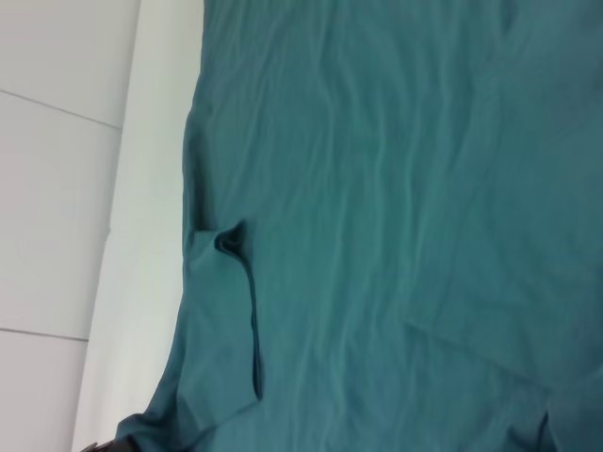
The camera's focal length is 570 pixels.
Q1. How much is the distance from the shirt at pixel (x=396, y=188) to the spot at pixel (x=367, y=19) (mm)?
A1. 144

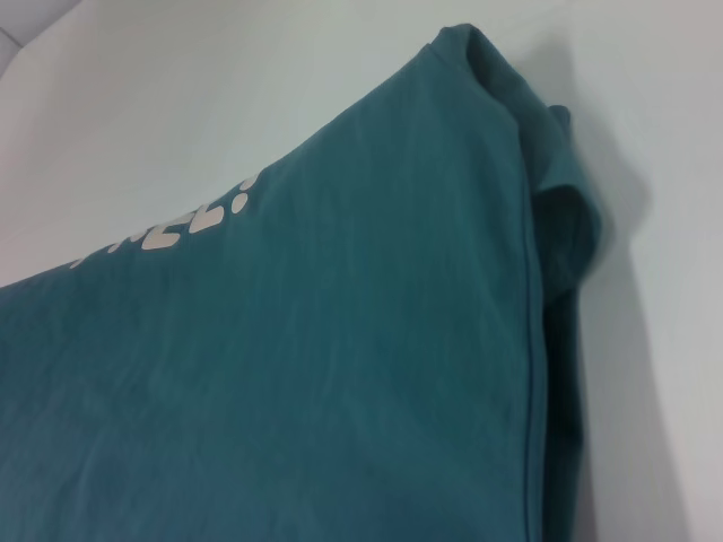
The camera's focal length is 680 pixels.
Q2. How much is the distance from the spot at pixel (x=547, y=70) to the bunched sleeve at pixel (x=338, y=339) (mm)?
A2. 171

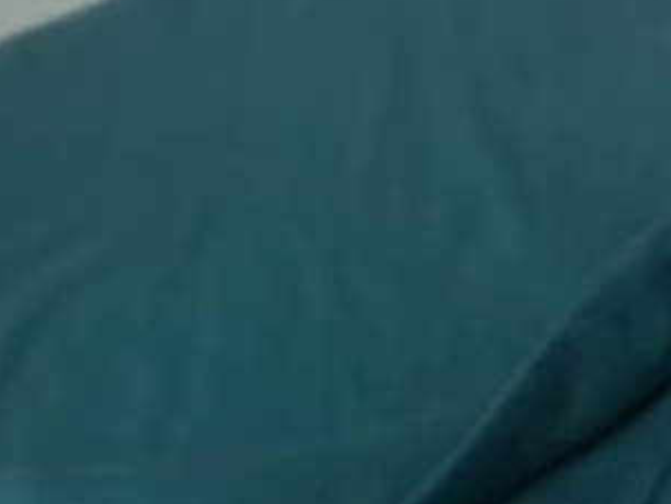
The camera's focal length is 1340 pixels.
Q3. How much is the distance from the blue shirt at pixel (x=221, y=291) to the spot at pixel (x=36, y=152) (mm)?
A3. 148

